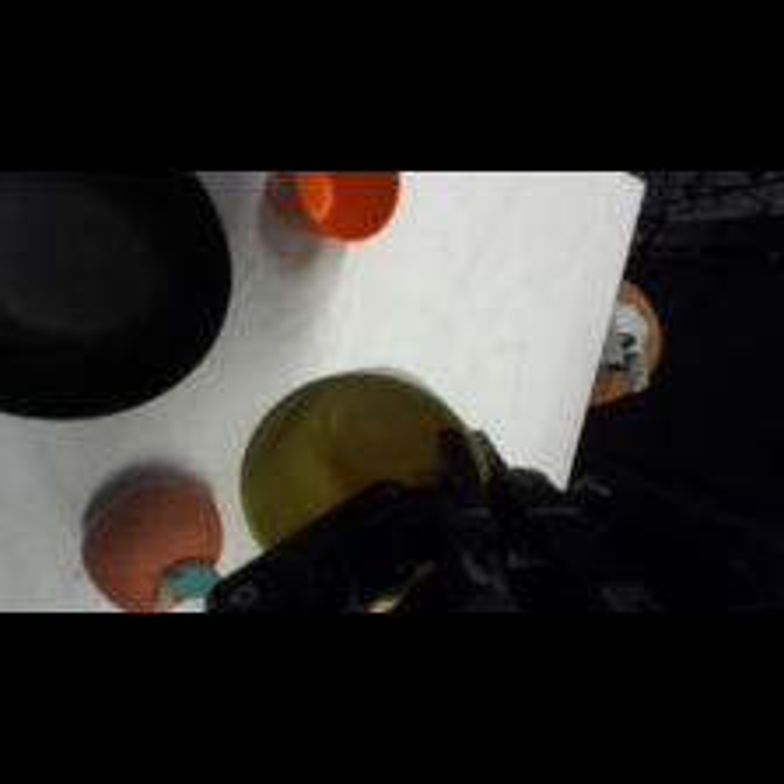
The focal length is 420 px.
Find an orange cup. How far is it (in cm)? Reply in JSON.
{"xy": [337, 204], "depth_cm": 34.8}
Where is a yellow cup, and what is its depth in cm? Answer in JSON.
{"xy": [285, 474], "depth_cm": 16.7}
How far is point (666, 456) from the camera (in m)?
1.793
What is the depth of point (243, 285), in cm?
33.5
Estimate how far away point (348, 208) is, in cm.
33.9
